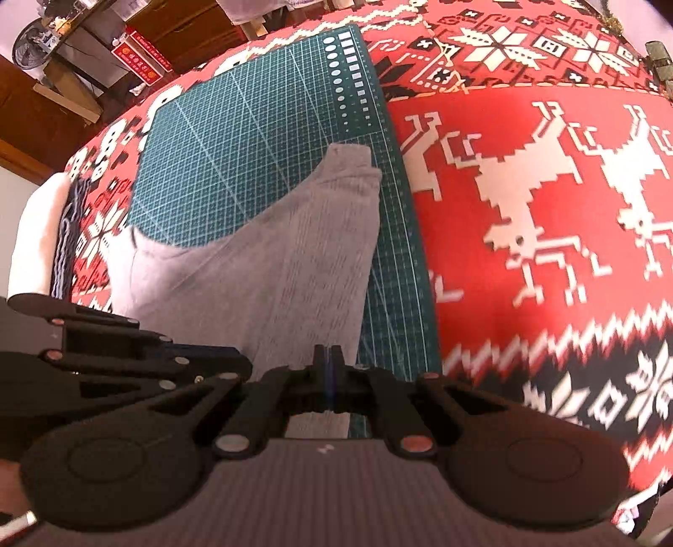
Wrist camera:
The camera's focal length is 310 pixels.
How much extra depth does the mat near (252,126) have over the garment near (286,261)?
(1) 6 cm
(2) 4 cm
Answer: (1)
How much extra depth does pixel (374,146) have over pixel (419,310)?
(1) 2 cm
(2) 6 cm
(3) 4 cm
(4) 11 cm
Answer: (3)
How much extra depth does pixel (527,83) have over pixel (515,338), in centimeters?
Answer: 3 cm
